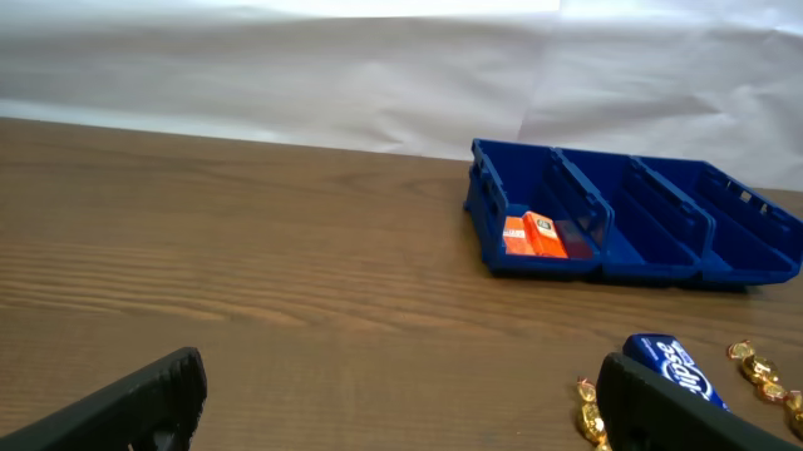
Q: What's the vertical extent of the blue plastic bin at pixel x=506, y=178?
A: 9.0 cm
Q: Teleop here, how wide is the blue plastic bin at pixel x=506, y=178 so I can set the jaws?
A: 15.3 cm
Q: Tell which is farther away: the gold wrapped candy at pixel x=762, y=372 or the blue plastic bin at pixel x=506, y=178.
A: the blue plastic bin
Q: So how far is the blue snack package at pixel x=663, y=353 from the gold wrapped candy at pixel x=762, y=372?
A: 10.1 cm
